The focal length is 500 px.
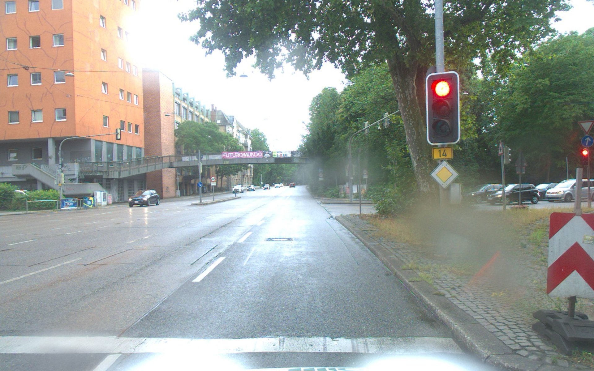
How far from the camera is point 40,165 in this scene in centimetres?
5900

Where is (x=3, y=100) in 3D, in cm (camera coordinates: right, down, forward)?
(-3355, -879, 5624)

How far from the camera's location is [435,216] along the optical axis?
21.0 meters

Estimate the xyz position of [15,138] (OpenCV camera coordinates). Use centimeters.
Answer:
(-3216, -468, 5612)

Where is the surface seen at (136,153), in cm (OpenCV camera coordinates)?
(-2305, -390, 6950)

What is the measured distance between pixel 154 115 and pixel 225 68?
62.9m

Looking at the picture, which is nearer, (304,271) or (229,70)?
(304,271)

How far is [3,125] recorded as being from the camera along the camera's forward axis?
56271 millimetres

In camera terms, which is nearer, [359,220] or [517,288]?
[517,288]

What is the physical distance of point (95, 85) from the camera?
5932 cm

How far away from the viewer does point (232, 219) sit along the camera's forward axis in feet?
80.3

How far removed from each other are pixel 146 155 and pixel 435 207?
63490mm

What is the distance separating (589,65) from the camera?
57.9 m

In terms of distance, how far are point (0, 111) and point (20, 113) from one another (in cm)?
254

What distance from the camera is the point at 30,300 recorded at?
6.81 metres

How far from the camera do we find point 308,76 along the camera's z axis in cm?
2792

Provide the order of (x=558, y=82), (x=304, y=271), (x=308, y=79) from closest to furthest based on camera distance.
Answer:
(x=304, y=271) → (x=308, y=79) → (x=558, y=82)

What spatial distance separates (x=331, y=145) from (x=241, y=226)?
45970mm

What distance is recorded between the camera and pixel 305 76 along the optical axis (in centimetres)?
2778

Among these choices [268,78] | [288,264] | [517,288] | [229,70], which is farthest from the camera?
[268,78]

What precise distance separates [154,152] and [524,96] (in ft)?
173

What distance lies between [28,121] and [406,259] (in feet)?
188

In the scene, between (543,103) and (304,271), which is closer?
(304,271)
